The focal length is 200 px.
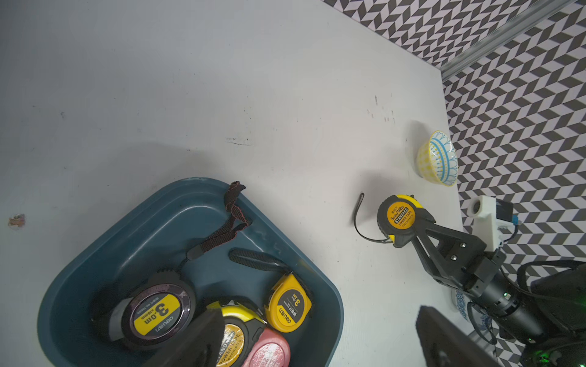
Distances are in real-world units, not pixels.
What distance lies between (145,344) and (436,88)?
89.5cm

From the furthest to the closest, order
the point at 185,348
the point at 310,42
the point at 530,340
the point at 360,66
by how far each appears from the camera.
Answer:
1. the point at 360,66
2. the point at 310,42
3. the point at 530,340
4. the point at 185,348

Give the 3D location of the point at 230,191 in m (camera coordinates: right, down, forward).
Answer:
(-0.084, 0.000, 0.236)

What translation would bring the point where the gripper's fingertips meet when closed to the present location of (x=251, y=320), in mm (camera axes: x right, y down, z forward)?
(-62, 93, 148)

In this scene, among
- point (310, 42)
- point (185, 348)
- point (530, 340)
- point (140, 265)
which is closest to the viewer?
point (185, 348)

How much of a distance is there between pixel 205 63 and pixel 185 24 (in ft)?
0.18

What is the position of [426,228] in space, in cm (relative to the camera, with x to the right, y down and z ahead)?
(17.3, 4.9, 29.0)

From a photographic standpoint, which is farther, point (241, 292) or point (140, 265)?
point (241, 292)

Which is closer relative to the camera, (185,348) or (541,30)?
(185,348)

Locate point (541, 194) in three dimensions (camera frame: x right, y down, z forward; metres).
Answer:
(0.615, 0.005, 0.529)

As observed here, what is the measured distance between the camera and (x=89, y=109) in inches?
8.64

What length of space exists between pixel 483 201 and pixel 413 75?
18.67 inches

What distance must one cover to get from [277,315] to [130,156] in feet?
0.80

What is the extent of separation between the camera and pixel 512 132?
56.7 centimetres

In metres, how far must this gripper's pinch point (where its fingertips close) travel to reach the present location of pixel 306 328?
0.24

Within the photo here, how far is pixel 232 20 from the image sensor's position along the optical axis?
0.33m

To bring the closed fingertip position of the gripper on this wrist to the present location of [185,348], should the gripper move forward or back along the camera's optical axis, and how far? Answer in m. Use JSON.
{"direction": "back", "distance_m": 0.027}

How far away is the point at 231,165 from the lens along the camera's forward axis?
289mm

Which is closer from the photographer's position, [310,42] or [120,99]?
[120,99]

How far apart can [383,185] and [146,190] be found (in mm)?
417

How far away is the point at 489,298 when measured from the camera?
250mm

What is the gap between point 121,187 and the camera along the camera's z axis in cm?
21.7

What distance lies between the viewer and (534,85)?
525 millimetres

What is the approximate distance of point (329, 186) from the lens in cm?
37.7

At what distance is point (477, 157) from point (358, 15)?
0.52m

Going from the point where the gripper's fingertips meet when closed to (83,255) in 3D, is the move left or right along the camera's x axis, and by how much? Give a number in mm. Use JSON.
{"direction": "left", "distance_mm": 170}

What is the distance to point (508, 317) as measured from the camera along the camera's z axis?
246 mm
